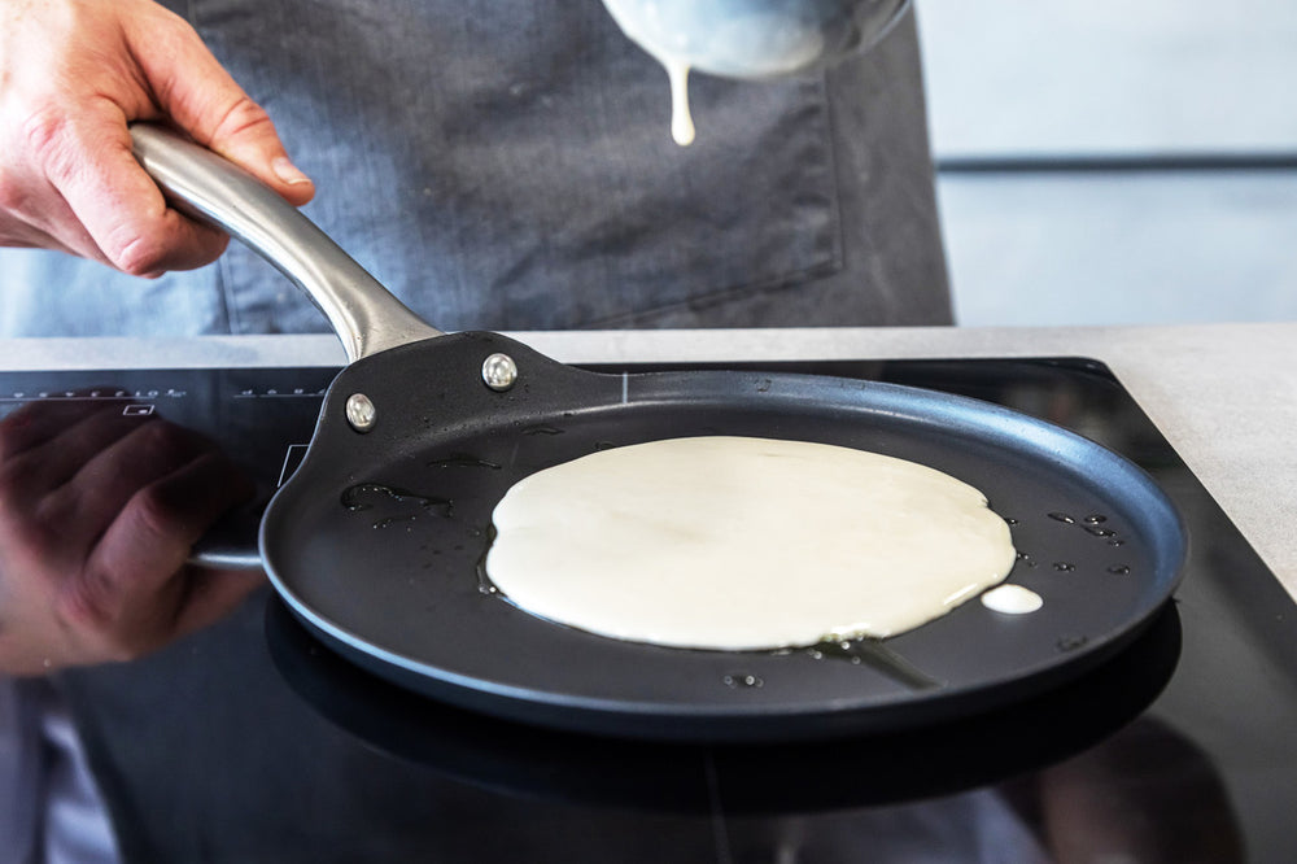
distance from pixel (605, 501) to the pan handle at (279, 240) in cm?
Answer: approx. 13.8 cm
distance from the pancake batter at (743, 545) to pixel (330, 467) in cm?
Answer: approx. 13.0 cm
distance from pixel (1223, 457) to pixel (557, 576) in cm?
Answer: approx. 23.4 cm
